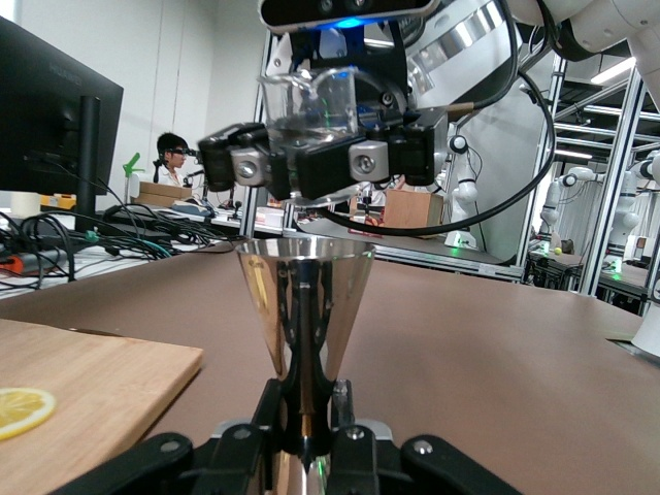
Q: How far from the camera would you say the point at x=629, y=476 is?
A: 32 centimetres.
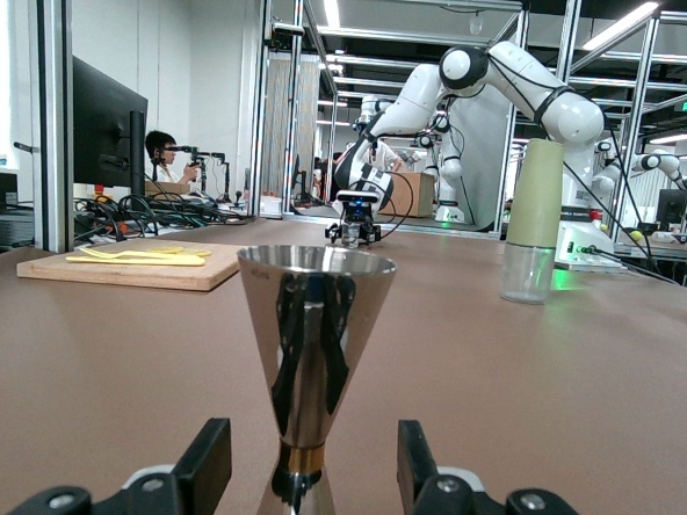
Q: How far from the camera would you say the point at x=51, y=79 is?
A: 65 centimetres.
